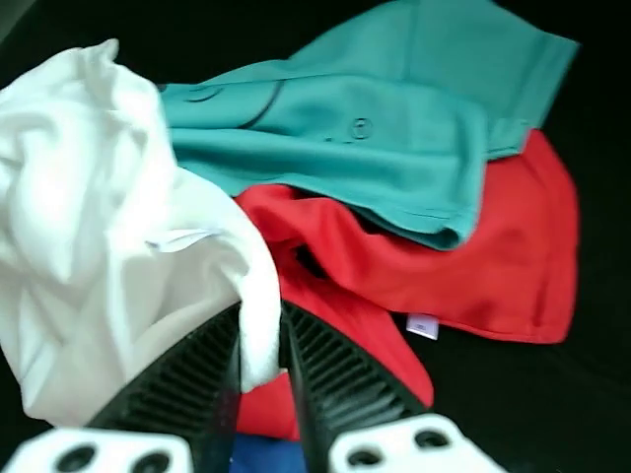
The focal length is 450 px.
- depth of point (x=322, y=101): 28.0 cm
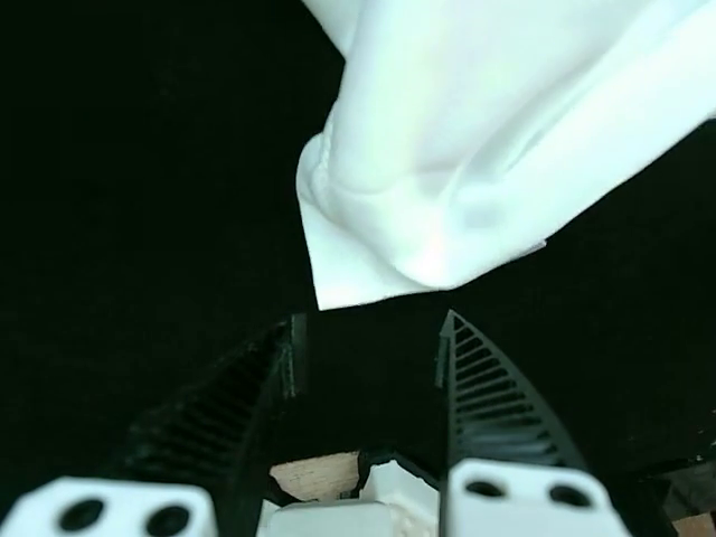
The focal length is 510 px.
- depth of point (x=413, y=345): 17.0 cm
